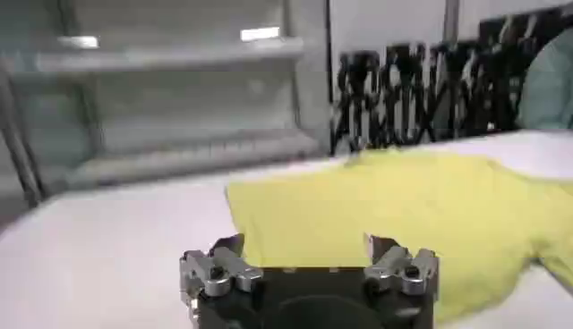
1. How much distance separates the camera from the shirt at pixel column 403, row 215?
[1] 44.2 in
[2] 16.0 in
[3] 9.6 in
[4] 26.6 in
2
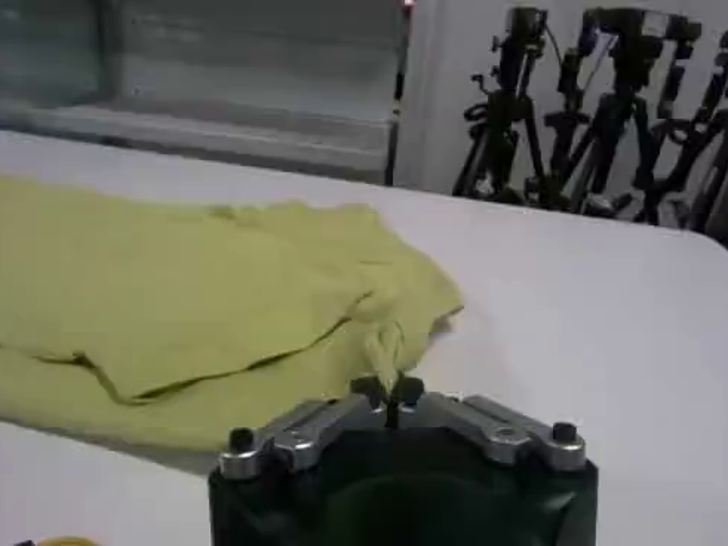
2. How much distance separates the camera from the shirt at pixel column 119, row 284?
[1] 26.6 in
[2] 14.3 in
2
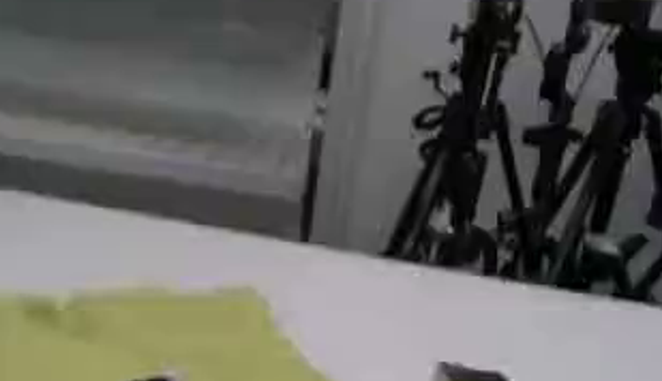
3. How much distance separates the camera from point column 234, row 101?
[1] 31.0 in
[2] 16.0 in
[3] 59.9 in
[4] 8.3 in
3
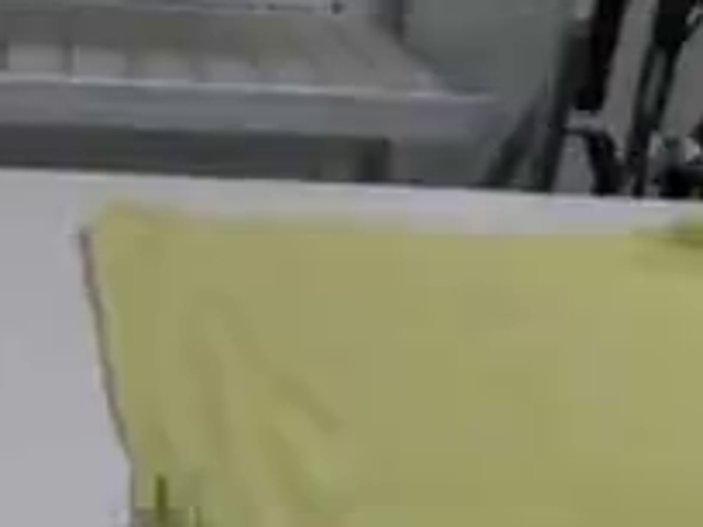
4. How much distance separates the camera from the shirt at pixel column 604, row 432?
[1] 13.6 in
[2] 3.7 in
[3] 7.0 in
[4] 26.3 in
1
